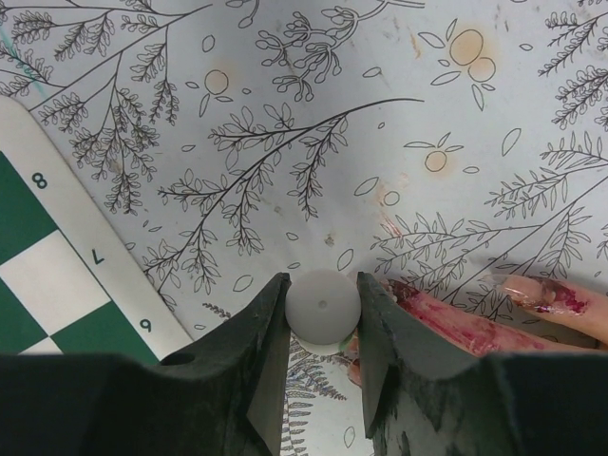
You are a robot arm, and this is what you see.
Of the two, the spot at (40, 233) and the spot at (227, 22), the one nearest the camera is the spot at (227, 22).
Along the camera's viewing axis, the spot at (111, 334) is nineteen centimetres out.
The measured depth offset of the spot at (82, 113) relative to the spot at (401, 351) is nine centimetres.
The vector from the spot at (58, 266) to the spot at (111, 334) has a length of four centimetres.
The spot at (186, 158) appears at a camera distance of seventeen centimetres.
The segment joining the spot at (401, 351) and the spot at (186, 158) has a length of twelve centimetres.
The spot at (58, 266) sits eighteen centimetres from the camera.
